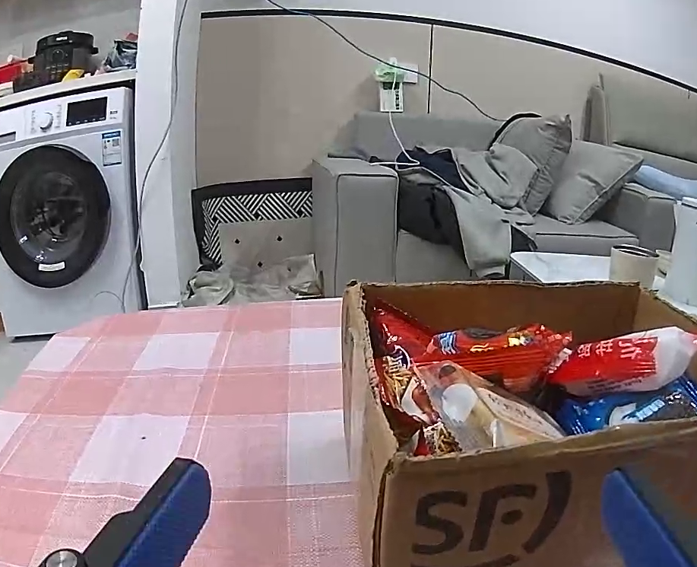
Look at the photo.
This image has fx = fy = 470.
I want to know how far the surface at (x=133, y=96) is from the camera. (Unit: centimeters) A rough figure will do.
Answer:
It's about 180 centimeters away.
How far are the surface at (x=463, y=37) and the surface at (x=134, y=241) from each other? (Unit: centimeters) A rough figure will do.
Answer:
Just about 207 centimeters.
How much more depth does the surface at (x=622, y=35) have than the surface at (x=147, y=205)? (Unit: centimeters) A rough figure will do.
Answer:
55 centimeters farther.
What's the distance between the surface at (x=622, y=35) and the surface at (x=511, y=148)? (Unit: centimeters) A rough figure will do.
Answer:
Straight line: 151 centimeters.
From the camera, how far is the surface at (x=134, y=241)? (Unit: centimeters) A rough figure will do.
Answer:
That's 196 centimeters.
how far between the surface at (x=147, y=205) and the surface at (x=206, y=400)
(Unit: centimeters) A rough figure will do.
Answer:
About 173 centimeters.
